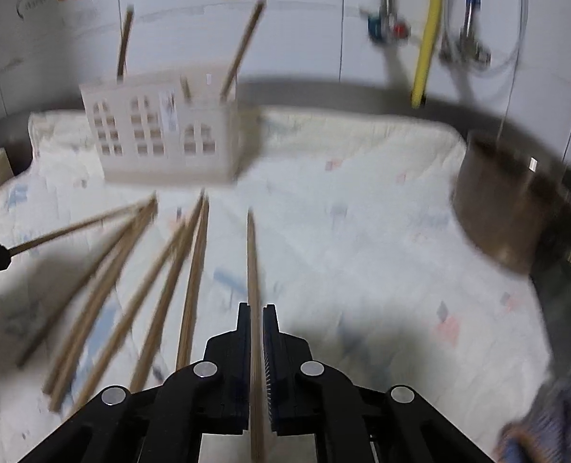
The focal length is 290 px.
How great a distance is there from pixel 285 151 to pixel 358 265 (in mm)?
219

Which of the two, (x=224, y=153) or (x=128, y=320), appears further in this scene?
(x=224, y=153)

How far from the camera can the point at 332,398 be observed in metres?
0.062

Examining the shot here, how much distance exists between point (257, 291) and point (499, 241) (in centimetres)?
24.9

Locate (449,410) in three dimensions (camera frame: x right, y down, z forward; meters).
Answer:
(0.116, 0.119, 0.150)

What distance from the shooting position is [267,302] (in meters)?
0.218

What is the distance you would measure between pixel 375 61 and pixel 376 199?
21.6cm

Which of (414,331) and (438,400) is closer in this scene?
(438,400)

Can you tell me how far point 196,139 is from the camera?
30.4 cm

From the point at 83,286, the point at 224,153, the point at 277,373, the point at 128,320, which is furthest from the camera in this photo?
the point at 224,153

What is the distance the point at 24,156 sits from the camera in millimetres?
408

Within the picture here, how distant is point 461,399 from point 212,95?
390mm

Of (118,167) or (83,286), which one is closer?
(83,286)

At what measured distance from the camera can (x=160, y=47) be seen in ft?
1.147

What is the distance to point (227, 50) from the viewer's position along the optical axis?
36.2 cm

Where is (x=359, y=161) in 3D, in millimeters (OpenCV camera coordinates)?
(107, -100, 405)

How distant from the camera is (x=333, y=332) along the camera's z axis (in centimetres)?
20.0

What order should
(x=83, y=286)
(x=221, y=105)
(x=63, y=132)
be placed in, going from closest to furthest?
(x=83, y=286)
(x=221, y=105)
(x=63, y=132)

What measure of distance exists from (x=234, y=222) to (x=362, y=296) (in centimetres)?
14.5

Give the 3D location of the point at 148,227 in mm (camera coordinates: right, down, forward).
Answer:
(-140, -4, 279)

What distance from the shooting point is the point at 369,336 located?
0.649 ft

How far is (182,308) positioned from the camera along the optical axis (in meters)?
0.207

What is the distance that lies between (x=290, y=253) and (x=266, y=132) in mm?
215
